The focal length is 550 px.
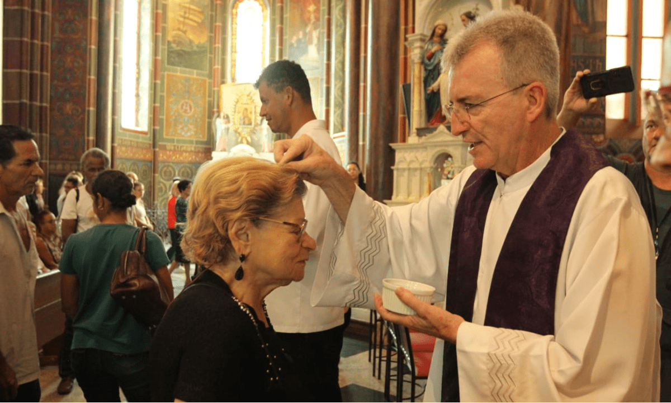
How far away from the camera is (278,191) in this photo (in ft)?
5.48

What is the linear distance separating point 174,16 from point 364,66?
796 centimetres

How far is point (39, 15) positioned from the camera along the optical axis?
10.4 metres

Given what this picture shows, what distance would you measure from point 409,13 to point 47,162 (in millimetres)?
7335

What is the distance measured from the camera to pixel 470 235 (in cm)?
179

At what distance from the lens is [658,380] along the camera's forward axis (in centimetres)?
154

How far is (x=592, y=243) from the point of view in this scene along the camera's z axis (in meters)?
1.40

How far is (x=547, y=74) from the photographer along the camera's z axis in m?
1.54

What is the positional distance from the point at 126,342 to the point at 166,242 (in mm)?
13115

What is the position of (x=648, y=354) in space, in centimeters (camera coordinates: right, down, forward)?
(78, 38, 138)

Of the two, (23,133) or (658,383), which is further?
(23,133)

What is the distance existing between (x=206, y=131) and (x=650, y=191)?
1616 cm

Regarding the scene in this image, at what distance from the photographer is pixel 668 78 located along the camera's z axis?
66.7 inches

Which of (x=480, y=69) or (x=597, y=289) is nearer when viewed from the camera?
(x=597, y=289)

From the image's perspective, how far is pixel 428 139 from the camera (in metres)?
7.85

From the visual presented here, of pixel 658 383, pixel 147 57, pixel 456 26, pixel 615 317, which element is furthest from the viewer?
pixel 147 57

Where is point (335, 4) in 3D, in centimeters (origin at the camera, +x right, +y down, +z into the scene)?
(1, -532, 1495)

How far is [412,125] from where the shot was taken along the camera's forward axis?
8266 millimetres

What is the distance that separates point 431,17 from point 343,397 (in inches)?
235

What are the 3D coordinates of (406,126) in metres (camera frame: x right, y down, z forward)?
(1.13, -1.20, 8.84)

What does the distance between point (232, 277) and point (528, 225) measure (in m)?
0.88

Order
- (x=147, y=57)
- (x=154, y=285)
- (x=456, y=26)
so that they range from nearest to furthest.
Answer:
(x=154, y=285), (x=456, y=26), (x=147, y=57)

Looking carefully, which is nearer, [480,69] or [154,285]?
[480,69]
